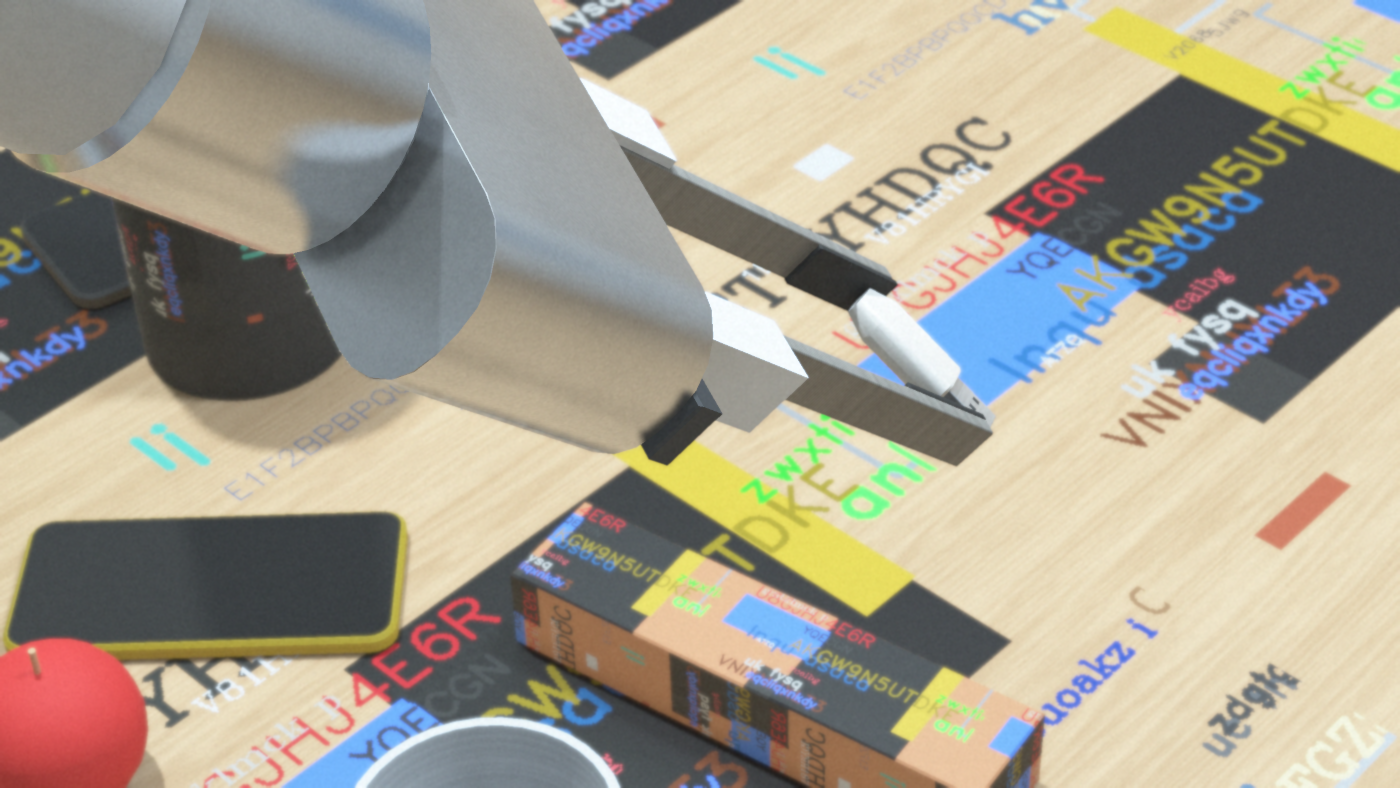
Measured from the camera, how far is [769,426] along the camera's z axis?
1.03m

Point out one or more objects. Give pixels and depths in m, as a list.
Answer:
- phone [214, 584]: 0.959 m
- plug [910, 351]: 0.523 m

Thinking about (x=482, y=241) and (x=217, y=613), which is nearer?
(x=482, y=241)

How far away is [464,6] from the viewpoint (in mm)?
424

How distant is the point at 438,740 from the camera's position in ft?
2.58

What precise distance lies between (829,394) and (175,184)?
0.503 feet

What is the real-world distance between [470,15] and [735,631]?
19.58 inches

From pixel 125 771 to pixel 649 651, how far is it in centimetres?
18.3

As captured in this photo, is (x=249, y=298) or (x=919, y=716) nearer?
(x=919, y=716)

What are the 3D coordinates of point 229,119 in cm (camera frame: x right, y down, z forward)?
(-6.6, -3.8, 35.9)

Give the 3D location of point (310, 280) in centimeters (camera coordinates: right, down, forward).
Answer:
(-6.0, -1.7, 39.3)

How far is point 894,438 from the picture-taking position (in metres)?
0.50

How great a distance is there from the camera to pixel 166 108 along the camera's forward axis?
352 mm

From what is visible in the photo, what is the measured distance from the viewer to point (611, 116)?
472 mm

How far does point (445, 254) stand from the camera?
14.81 inches

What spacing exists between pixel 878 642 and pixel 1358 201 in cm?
37.7

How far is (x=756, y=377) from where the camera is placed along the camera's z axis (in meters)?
0.44

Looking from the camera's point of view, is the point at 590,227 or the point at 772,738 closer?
the point at 590,227
